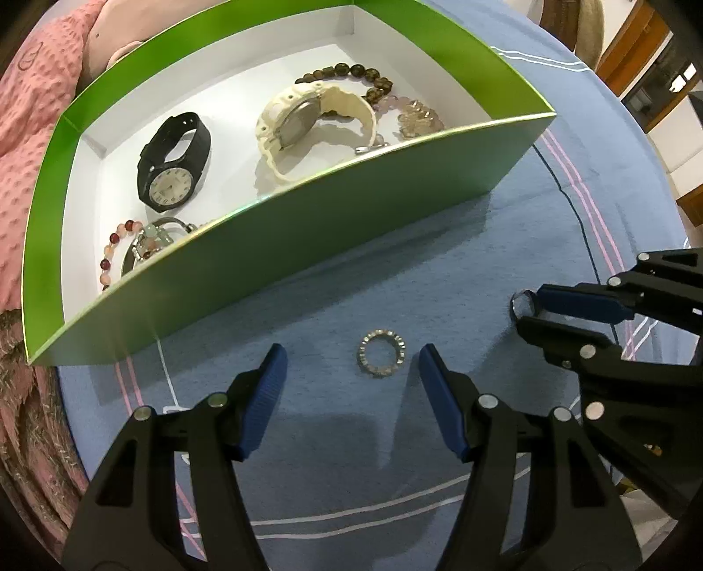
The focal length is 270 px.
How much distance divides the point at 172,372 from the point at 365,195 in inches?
5.50

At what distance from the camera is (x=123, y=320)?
0.080 metres

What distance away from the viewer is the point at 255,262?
9.8 centimetres

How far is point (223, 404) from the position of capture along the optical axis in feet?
0.232

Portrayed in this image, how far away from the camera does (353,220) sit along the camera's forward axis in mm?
104

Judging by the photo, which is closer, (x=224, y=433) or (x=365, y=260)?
(x=224, y=433)

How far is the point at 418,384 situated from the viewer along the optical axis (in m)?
0.125

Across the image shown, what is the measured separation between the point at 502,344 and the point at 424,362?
5.2 cm

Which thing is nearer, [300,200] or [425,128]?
[300,200]

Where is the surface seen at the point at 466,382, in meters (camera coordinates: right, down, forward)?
(0.041, 0.036, 0.085)

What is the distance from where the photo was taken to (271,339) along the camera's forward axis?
129mm

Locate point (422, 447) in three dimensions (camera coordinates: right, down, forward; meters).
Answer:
(0.037, 0.087, 0.118)

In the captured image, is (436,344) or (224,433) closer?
(224,433)

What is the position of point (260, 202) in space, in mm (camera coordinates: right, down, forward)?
(-23, -20, 64)

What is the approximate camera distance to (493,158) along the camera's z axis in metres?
0.099

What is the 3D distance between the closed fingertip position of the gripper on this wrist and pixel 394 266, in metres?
0.048

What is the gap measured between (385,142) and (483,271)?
0.095m

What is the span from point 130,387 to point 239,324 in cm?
9.7

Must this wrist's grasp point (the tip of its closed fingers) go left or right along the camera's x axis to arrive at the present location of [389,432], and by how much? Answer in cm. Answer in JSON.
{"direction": "right", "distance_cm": 1.9}

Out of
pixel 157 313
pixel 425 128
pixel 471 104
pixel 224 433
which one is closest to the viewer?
pixel 224 433

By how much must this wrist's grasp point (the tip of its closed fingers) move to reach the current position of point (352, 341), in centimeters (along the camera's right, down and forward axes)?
(0.1, -0.5, -0.2)

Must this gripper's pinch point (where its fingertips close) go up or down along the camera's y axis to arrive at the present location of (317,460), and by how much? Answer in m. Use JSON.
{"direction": "down", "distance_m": 0.058}

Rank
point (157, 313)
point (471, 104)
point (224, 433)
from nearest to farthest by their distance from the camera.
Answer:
point (224, 433)
point (157, 313)
point (471, 104)

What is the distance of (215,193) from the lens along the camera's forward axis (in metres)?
0.144

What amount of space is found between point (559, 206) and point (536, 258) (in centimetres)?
5.4

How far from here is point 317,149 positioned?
14.9 centimetres

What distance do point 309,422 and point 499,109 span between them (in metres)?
0.188
